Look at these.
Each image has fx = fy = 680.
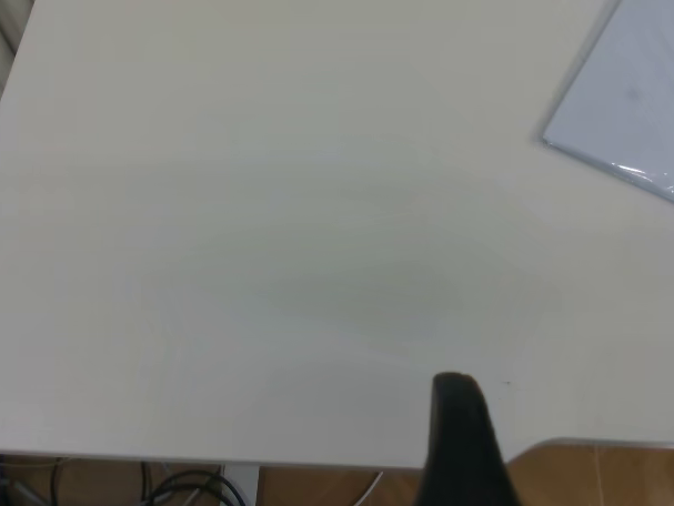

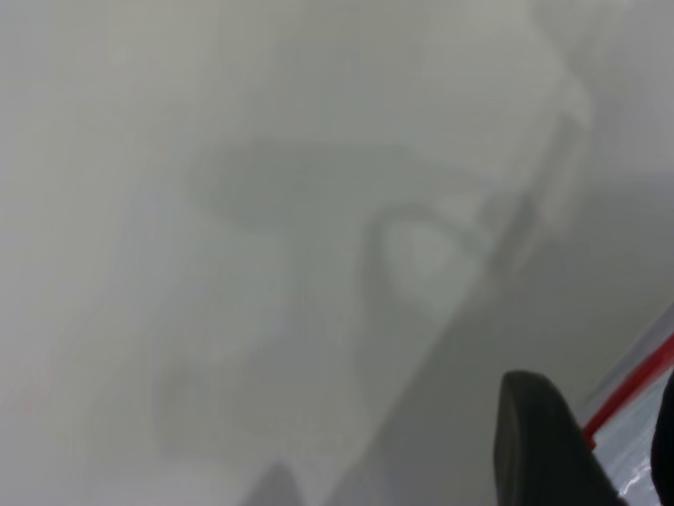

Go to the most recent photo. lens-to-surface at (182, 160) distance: 235mm
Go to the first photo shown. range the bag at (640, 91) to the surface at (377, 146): 227mm
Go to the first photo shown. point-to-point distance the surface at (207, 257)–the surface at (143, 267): 48mm
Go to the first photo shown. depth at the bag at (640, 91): 578mm
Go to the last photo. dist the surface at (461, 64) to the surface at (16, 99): 176mm
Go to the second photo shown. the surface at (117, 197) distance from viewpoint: 222mm
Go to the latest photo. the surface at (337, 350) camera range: 232mm
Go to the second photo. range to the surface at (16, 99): 224mm
